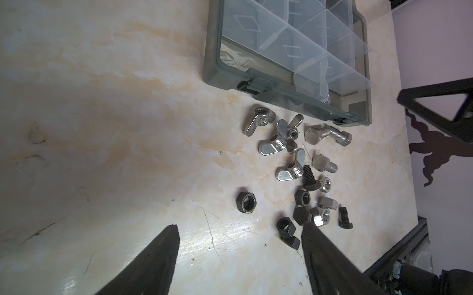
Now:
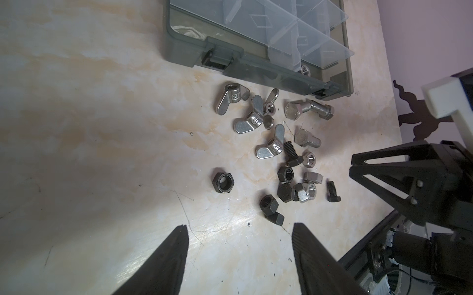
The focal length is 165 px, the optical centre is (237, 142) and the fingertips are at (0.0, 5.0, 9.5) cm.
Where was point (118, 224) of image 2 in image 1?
[151, 236]
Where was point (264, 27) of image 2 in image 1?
[294, 56]
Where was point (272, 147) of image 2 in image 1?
[292, 170]
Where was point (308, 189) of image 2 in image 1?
[323, 214]
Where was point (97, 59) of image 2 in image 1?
[146, 79]
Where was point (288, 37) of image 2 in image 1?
[316, 67]
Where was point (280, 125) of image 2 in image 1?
[301, 149]
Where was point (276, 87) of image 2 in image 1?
[299, 113]
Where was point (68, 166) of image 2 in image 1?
[113, 178]
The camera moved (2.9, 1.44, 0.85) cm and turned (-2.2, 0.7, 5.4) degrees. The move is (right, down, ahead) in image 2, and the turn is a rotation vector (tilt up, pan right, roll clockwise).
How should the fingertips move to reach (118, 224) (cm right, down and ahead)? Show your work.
In image 1: (151, 236)
Lens distortion: small
Without the rotation = (151, 236) rotated by (2.2, -0.7, -5.4) degrees = (159, 236)
Parallax in x = 159 - 118 = 41 px
Pixels from centre = 159 - 237 = -78 px
Depth = (focal length * move right - pixels from centre * move ahead) / parallax = (165 * 2.9 - (-78) * 0.85) / 41 = (478.5 - (-66.3)) / 41 = 544.8 / 41 = 13.3 cm
Right of the camera ≈ -9.6 cm
Down from the camera ≈ 6.2 cm
Offset = (right, down, depth) - fingertips = (-9.6, 6.2, 13.3) - (0.0, 5.0, 9.5) = (-9.6, 1.2, 3.8) cm
If I closed now, would that point be between the fingertips? no
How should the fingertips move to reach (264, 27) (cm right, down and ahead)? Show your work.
In image 1: (294, 56)
Lens distortion: small
Without the rotation = (294, 56) rotated by (2.2, -0.7, -5.4) degrees = (284, 43)
Parallax in x = 284 - 264 = 20 px
Pixels from centre = 284 - 237 = 47 px
Depth = (focal length * move right - pixels from centre * move ahead) / parallax = (165 * 2.9 - 47 * 0.85) / 20 = (478.5 - 39.95) / 20 = 438.55 / 20 = 21.9 cm
Right of the camera ≈ 3.6 cm
Down from the camera ≈ -14.4 cm
Offset = (right, down, depth) - fingertips = (3.6, -14.4, 21.9) - (0.0, 5.0, 9.5) = (3.6, -19.4, 12.4) cm
If I closed now, would that point be between the fingertips? no
